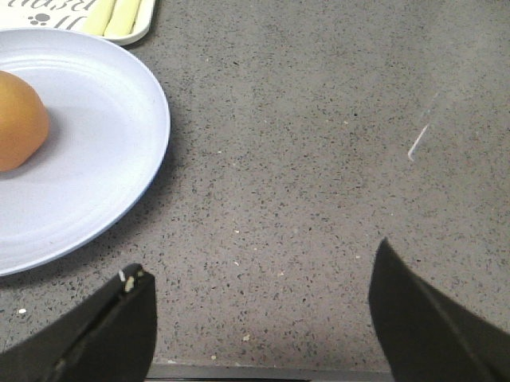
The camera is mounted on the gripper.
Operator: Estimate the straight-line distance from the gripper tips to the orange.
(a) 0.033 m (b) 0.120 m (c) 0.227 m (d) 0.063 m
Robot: (c)
